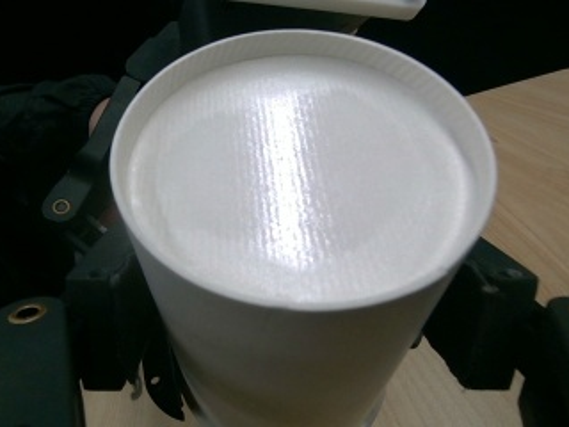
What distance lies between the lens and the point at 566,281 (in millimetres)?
254

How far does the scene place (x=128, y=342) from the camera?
72 millimetres

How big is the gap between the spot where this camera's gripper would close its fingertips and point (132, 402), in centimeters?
18.8

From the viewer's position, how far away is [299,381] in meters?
0.064

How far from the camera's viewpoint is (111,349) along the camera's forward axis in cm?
6.9

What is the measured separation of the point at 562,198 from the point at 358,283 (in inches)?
13.06

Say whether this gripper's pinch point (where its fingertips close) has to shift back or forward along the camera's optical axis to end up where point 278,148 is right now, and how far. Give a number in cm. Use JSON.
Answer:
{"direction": "back", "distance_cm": 4.3}

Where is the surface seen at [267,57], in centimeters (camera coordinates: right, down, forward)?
(-0.4, -3.2, 8.0)

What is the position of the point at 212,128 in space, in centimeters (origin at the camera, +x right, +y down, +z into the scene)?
(-1.4, -1.6, 7.1)

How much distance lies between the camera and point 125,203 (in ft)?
0.197

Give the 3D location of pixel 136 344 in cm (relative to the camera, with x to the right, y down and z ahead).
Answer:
(-3.0, 2.6, 7.5)

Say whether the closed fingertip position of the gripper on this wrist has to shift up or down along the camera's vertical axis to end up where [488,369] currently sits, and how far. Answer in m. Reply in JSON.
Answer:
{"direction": "down", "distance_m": 0.023}

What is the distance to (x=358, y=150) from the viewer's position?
70 mm

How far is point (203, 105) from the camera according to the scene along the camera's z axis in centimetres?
7.4

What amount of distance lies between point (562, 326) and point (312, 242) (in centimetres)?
4.3

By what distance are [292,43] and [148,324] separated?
0.067m

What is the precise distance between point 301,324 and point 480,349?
43 mm

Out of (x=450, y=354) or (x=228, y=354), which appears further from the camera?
(x=450, y=354)

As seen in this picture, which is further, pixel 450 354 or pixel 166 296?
pixel 450 354

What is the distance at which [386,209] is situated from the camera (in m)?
0.065

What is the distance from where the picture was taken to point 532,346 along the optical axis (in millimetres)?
72

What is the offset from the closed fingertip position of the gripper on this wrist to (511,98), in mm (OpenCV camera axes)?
(271, -144, 372)

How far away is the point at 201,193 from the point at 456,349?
59 mm

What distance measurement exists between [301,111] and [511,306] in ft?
0.172
